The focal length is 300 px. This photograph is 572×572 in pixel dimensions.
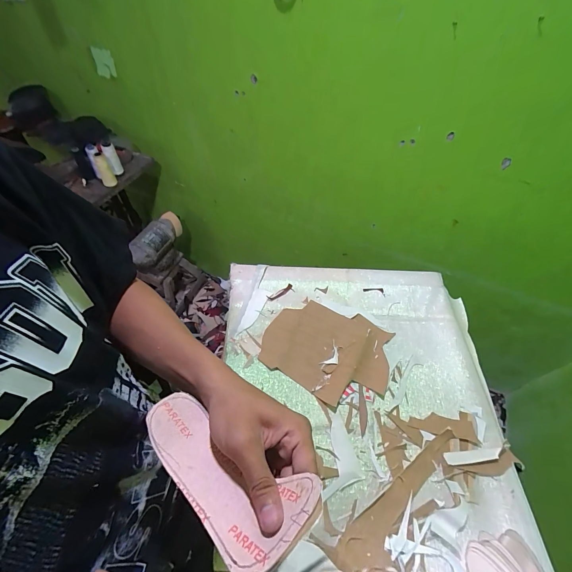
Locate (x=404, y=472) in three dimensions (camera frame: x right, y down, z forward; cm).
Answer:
(22.8, 35.9, 56.8)

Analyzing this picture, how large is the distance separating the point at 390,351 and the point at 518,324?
691mm

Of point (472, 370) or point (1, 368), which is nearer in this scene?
point (1, 368)

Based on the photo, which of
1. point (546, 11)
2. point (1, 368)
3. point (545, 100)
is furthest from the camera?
point (545, 100)

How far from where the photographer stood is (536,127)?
26.05 inches

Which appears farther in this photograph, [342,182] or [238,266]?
[342,182]

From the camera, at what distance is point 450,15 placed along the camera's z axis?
1.750 feet

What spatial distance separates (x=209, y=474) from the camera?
9.44 inches

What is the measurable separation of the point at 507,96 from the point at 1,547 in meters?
0.981

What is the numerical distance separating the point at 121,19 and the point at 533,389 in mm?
2064

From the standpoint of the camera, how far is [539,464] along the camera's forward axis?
1.108m

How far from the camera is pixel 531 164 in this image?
2.370ft

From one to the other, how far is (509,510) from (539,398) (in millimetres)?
1000

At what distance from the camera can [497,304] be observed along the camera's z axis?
1.064 meters

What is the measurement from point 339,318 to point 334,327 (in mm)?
30

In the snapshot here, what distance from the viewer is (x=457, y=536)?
0.506m

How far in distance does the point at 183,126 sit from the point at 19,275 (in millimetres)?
1051

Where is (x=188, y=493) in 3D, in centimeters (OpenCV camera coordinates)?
(-7.5, 16.0, 22.7)

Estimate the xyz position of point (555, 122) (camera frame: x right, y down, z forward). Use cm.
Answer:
(58.8, -35.6, 64.5)

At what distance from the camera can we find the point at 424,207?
0.926 m

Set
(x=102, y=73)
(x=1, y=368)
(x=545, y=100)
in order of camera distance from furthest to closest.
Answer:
(x=102, y=73)
(x=545, y=100)
(x=1, y=368)

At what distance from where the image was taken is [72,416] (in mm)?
227

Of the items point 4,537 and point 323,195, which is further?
point 323,195
